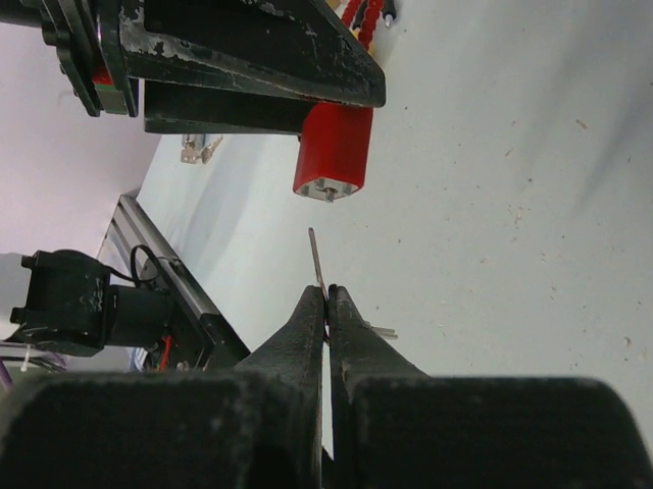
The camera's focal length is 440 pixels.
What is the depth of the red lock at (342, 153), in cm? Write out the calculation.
Real size ≈ 2.3 cm
Endpoints: (300, 147), (366, 157)
Size in pixels = √((366 − 300)² + (157 − 147)²) = 67 px
Distance from the camera = focal length × real size ÷ size in pixels = 440 × 2.3 ÷ 67 = 15.1 cm
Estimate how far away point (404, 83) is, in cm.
31.2
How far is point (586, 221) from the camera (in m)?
0.21
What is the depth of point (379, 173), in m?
0.31
